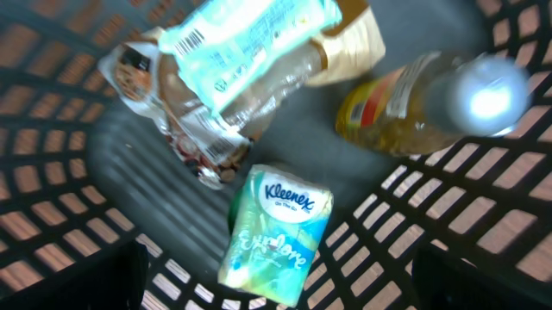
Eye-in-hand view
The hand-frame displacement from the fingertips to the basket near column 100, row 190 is 163 millimeters to the left, 70 millimeters down and 145 millimeters forward.
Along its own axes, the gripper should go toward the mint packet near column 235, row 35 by 31 millimeters to the left and 61 millimeters up.
